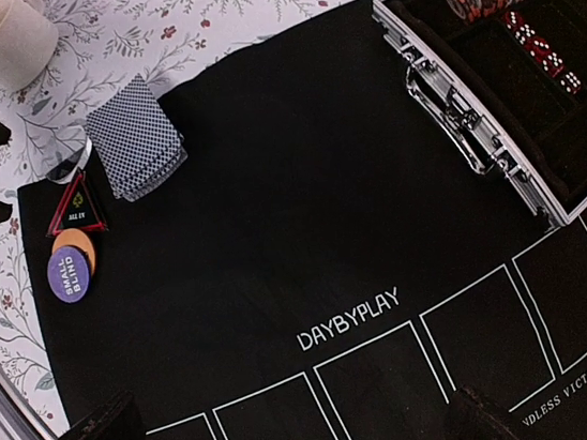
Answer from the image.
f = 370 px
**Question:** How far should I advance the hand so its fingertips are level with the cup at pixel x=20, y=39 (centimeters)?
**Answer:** 28.8cm.

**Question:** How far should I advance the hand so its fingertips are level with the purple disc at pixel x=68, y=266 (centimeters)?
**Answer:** 16.0cm.

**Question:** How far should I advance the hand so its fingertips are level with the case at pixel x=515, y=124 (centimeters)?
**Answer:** 13.3cm.

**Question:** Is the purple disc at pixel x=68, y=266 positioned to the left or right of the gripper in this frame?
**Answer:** Left.

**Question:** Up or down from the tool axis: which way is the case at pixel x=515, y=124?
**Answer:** Up.

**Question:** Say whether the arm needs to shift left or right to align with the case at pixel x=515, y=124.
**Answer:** Right.

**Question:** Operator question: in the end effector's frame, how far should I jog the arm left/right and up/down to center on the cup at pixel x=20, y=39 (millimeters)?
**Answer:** Left by 296mm, then up by 151mm.

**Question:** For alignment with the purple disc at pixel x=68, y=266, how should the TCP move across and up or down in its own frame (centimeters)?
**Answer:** Left by 18.2cm, then down by 5.3cm.

